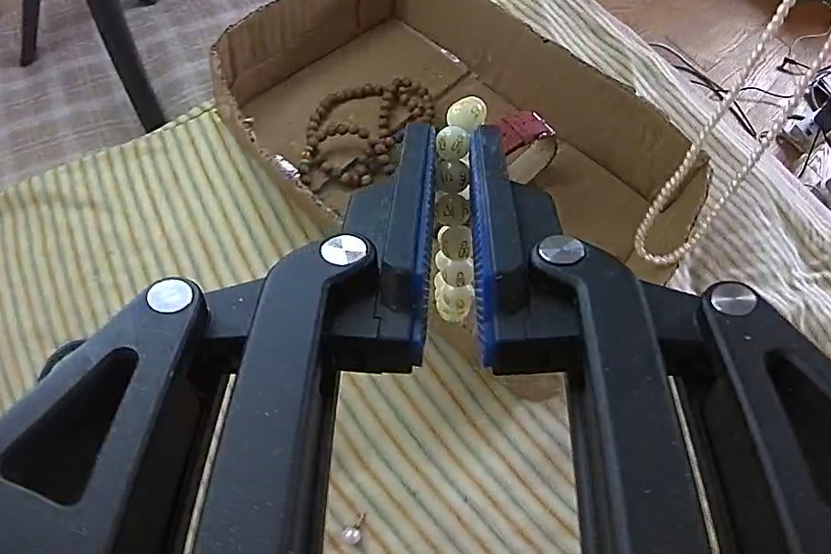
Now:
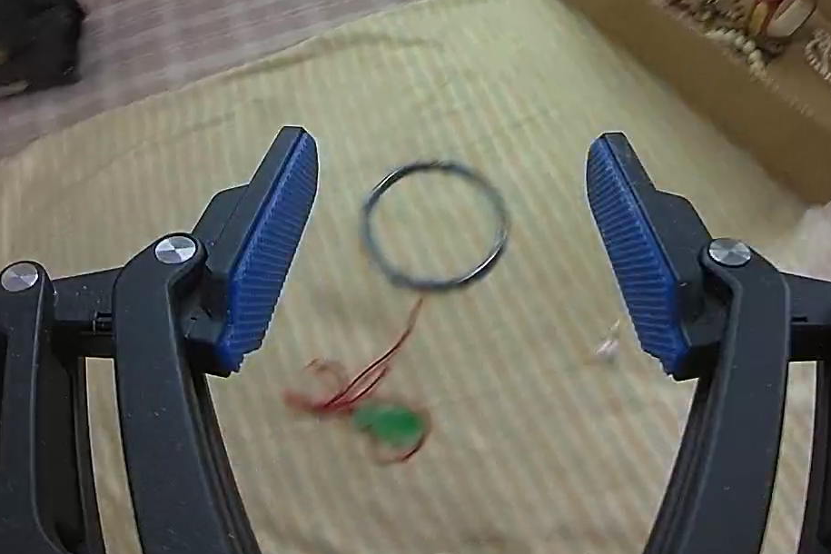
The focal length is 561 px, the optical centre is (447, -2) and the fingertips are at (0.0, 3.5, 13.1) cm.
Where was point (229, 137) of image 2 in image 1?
out of view
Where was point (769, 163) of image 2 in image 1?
[466, 353]
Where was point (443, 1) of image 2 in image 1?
[121, 153]
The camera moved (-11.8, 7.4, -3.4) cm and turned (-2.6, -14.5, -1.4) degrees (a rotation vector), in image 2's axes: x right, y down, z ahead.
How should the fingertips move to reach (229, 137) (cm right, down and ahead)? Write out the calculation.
Same point in image 1: out of view, so can't triangulate
Estimated depth ≈ 28.5 cm
Right of the camera ≈ -12.0 cm
Down from the camera ≈ 7.7 cm
From the fingertips = (right, down, depth) - fingertips = (-12.0, 7.7, 28.5) - (0.0, 3.5, 13.1) = (-12.0, 4.2, 15.4) cm
Between the fingers? no
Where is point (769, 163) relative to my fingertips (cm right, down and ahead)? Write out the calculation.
Same point in image 1: (466, 353)
Lens distortion: too large to triangulate
Estimated depth ≈ 27.1 cm
Right of the camera ≈ 18.4 cm
Down from the camera ≈ 9.4 cm
From the fingertips = (right, down, depth) - fingertips = (18.4, 9.4, 27.1) - (0.0, 3.5, 13.1) = (18.4, 5.9, 14.0) cm
Between the fingers? no
